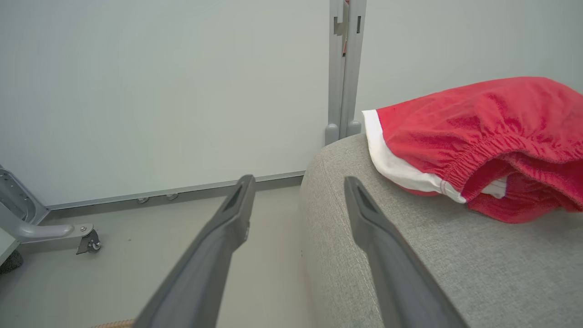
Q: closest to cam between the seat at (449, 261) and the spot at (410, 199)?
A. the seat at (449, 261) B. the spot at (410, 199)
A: A
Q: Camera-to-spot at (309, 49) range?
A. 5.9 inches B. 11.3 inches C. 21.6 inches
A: C
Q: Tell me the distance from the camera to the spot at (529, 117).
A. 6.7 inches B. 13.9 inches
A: A
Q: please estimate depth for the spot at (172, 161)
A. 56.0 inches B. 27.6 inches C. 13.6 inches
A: B
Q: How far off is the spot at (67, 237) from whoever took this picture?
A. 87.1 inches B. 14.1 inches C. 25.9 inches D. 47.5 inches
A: C
